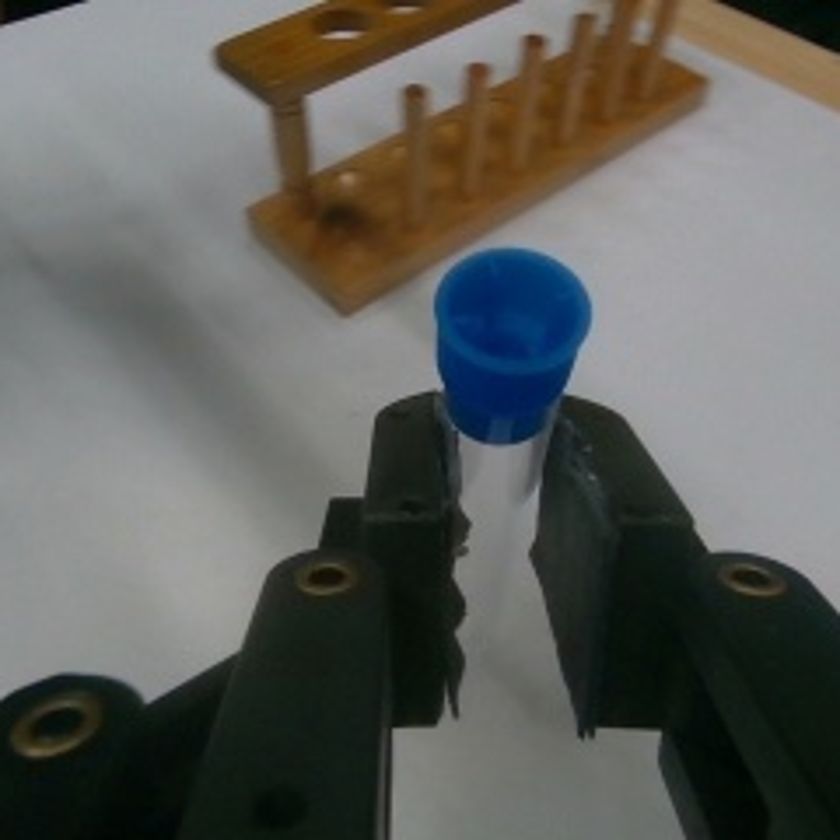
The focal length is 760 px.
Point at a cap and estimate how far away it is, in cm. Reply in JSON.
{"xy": [509, 299], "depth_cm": 7.9}
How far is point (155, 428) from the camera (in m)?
0.268
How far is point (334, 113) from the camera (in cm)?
38.8
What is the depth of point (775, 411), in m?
0.275
